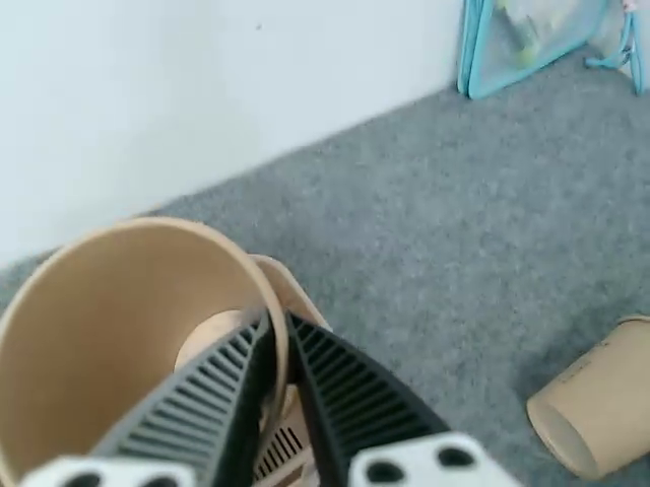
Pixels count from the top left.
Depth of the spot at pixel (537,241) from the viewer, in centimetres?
I'd estimate 33.5 centimetres.
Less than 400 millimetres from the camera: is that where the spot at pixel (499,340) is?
Yes.
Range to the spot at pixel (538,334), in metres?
Maybe 0.301 metres.
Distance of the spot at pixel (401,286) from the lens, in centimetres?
I'd say 30.7 centimetres.
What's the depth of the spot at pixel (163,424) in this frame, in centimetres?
That's 8.5 centimetres.
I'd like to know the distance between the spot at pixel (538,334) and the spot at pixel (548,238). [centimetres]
approx 7.6 centimetres
